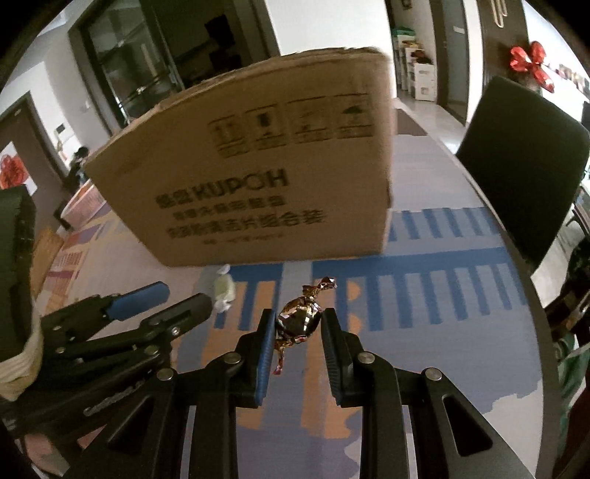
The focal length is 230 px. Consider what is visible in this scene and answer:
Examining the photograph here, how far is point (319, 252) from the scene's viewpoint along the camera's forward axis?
18.4 cm

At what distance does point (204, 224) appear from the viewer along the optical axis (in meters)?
0.164

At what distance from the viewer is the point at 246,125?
9.8 cm

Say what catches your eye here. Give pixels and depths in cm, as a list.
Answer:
- gold candy [297, 321]: 11.0 cm
- box [258, 177]: 12.5 cm
- bench [424, 332]: 13.6 cm

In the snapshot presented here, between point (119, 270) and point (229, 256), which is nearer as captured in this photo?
point (229, 256)

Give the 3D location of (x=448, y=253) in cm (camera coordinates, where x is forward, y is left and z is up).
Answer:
(16.7, -13.1, 0.0)

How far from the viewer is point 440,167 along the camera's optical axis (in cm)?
23.9

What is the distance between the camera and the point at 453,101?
6.863ft

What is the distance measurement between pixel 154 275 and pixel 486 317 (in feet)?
1.091

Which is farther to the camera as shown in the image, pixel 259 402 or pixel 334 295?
pixel 334 295

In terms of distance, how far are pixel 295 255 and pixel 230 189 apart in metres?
0.080

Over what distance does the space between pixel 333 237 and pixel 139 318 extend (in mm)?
217

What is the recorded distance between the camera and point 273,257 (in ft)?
0.639

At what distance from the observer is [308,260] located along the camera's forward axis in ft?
0.643

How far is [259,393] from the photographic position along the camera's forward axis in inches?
2.43

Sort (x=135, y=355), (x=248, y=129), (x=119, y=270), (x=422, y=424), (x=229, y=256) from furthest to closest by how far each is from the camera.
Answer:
(x=119, y=270)
(x=229, y=256)
(x=248, y=129)
(x=135, y=355)
(x=422, y=424)

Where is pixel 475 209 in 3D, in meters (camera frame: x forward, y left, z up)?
(0.187, -0.190, 0.047)

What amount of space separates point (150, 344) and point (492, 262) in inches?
10.09
